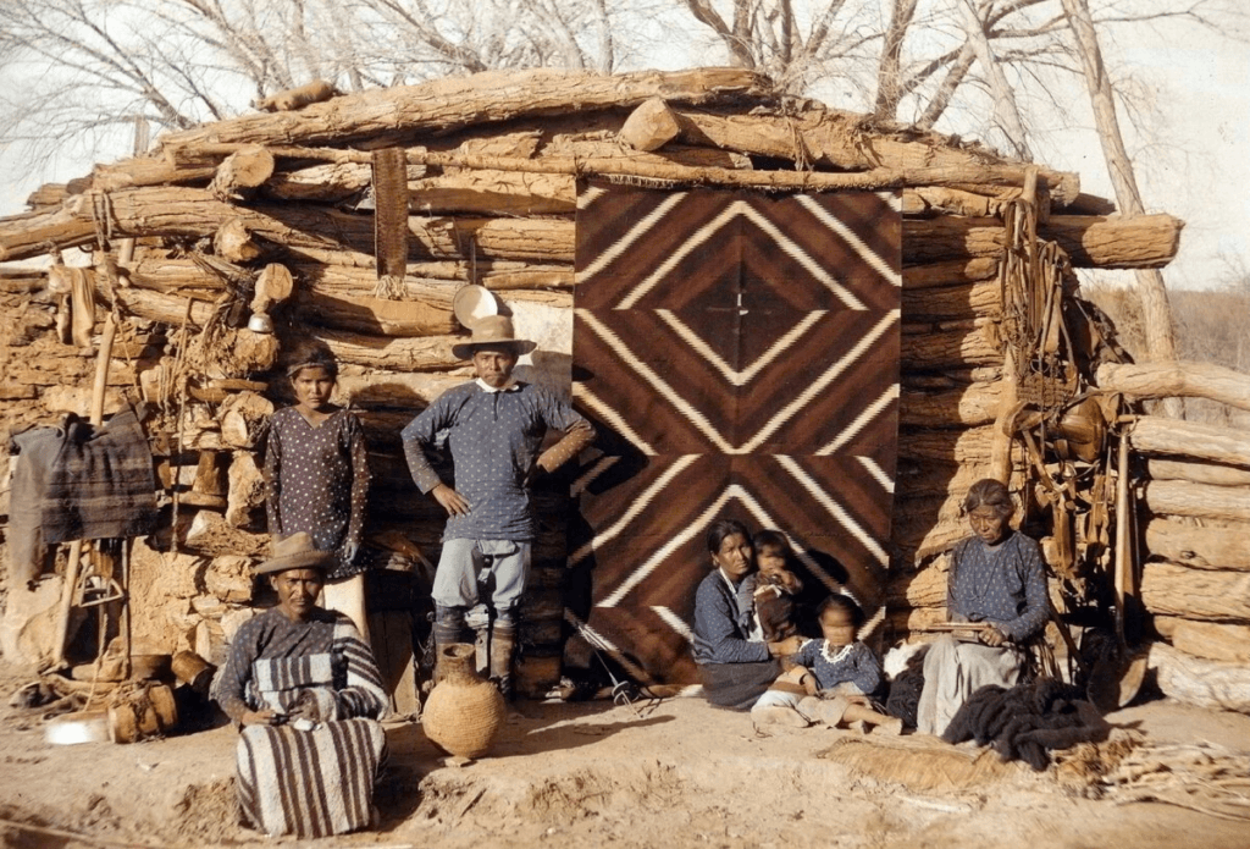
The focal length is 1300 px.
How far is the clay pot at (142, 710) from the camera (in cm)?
660.9
